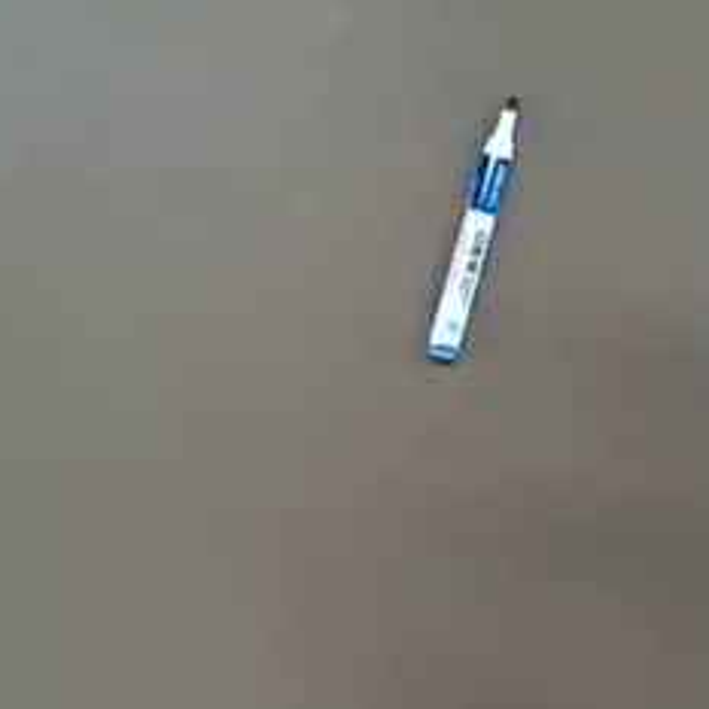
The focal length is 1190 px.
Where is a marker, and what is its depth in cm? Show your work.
Location: (494, 165)
Endpoints: (438, 364), (513, 97)
Size in pixels = sqrt((513 - 438)**2 + (364 - 97)**2) = 277 px
True size ~ 13.8 cm
Depth = focal length * true size / size in pixels = 1190 * 13.8 / 277 = 59.3 cm
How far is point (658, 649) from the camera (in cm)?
65.3
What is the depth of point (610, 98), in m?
0.590
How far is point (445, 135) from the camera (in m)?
0.591
